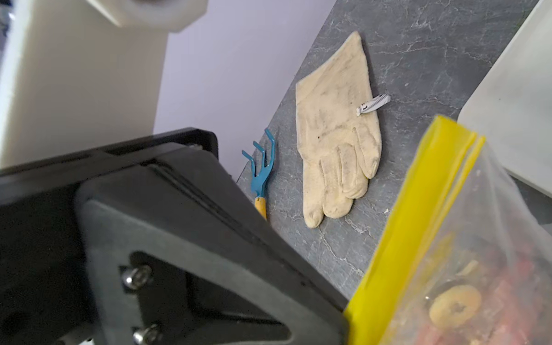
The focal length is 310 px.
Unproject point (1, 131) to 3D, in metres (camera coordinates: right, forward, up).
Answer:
(-0.068, 0.089, 0.009)

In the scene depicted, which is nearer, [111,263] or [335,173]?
[111,263]

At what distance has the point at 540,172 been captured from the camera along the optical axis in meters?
0.215

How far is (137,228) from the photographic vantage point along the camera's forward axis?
85 millimetres

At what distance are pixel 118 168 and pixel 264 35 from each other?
0.515m

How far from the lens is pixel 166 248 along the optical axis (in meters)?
0.085

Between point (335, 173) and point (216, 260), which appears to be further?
point (335, 173)

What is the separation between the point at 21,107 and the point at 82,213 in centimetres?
2.8

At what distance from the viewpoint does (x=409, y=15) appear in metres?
0.394

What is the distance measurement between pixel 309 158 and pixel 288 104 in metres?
0.149

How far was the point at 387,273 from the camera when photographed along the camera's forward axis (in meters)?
0.076

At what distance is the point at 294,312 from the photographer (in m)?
0.081

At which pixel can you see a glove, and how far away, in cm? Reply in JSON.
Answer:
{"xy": [338, 142], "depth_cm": 40.1}

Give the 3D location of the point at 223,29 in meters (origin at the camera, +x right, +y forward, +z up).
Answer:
(-0.080, 0.550, 0.215)

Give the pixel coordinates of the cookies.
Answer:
(510, 315)

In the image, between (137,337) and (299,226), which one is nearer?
(137,337)

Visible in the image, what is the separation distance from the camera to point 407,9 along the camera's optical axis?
40.1 cm

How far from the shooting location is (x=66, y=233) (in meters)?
0.090

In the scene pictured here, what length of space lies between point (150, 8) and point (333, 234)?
326 mm
